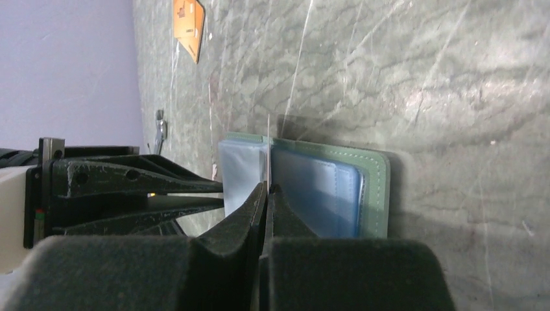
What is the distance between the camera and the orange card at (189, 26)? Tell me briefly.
About 29.8 cm from the camera.
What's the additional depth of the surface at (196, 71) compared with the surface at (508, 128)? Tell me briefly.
22.6 cm.
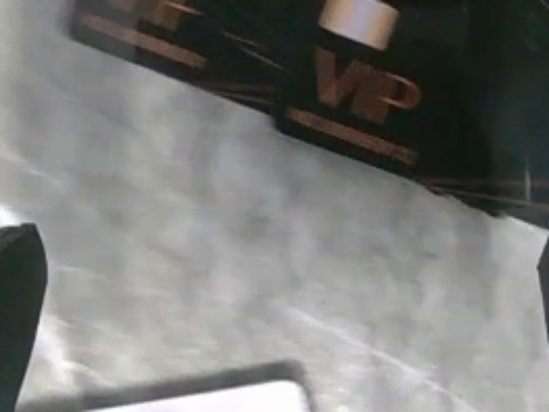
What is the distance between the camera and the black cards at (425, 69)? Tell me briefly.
About 17.2 cm from the camera.
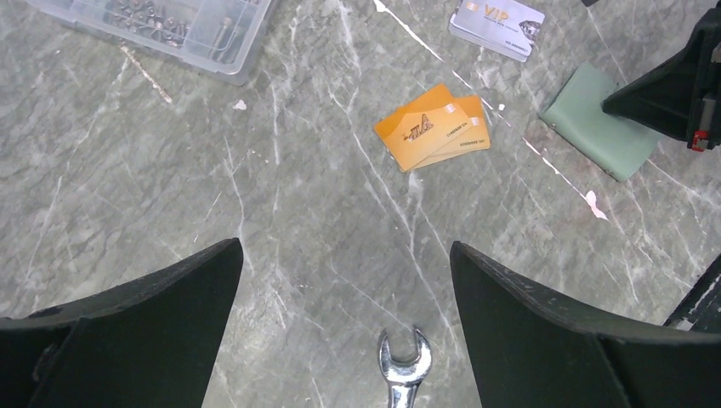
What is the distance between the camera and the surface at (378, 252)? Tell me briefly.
About 34.1 cm from the camera.
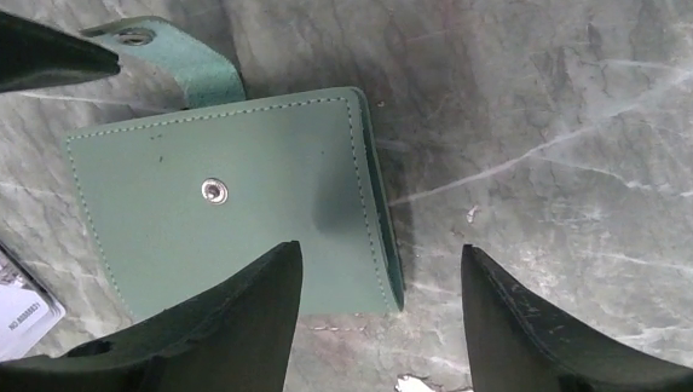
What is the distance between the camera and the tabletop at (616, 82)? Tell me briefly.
About 14.1 cm from the camera.
